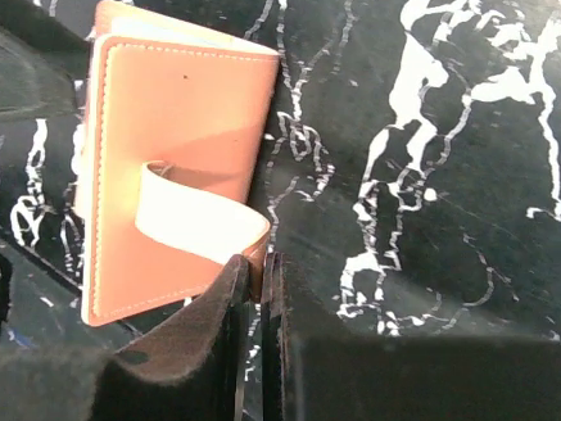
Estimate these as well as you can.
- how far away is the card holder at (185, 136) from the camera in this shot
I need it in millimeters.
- It's 180 mm away.
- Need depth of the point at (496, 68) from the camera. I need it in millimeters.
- The point at (496, 68) sits about 166 mm away.
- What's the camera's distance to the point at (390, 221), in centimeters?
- The camera is 19.7 cm from the point at (390, 221).
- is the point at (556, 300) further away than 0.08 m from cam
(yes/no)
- yes
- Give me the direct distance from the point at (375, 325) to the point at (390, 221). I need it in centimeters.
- Approximately 4.6 cm.
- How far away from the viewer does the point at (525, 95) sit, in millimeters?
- About 164 mm from the camera.
